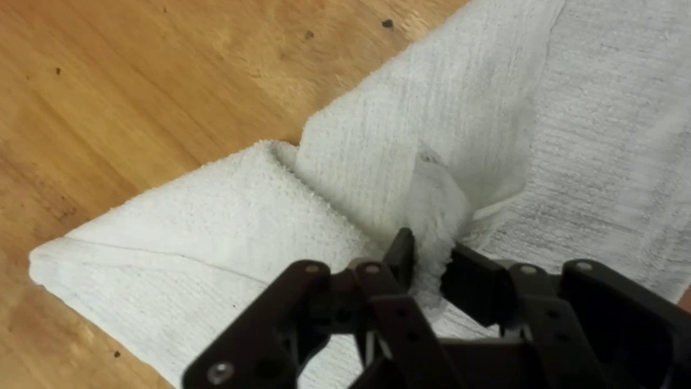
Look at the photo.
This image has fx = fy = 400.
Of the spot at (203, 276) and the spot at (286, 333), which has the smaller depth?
The spot at (286, 333).

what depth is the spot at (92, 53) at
27.4 centimeters.

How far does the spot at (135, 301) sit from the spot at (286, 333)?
17.4 centimeters.

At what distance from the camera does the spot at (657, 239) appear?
20.4 centimeters.

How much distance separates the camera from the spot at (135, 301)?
23.2 centimeters.

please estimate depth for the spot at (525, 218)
21.1 centimeters.

